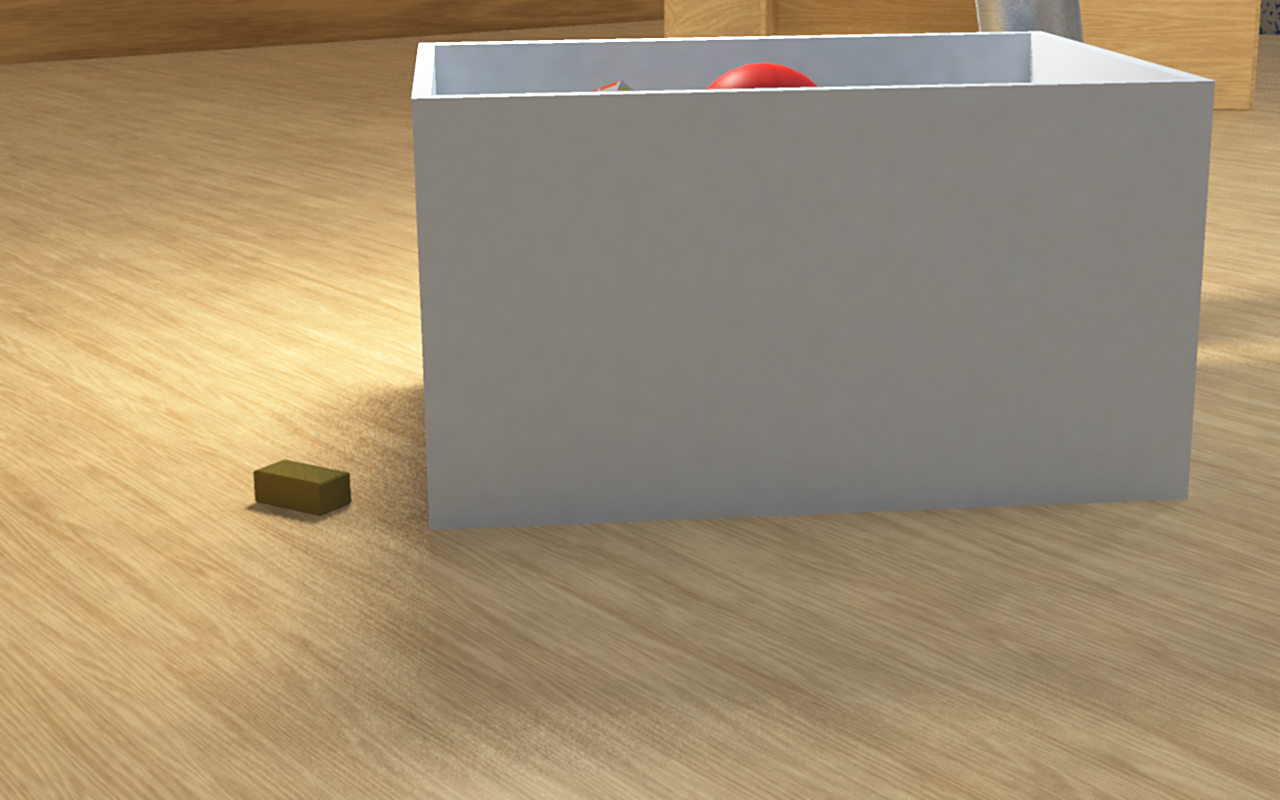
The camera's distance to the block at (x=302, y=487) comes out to 3.4 ft.
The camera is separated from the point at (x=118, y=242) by 5.9 ft.
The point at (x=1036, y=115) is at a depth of 3.2 ft.
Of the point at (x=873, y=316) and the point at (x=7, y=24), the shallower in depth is the point at (x=873, y=316).
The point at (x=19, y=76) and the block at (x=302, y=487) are 7.9 ft apart.
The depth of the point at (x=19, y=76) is 10.6 ft.
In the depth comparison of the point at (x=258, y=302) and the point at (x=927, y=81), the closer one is the point at (x=927, y=81).
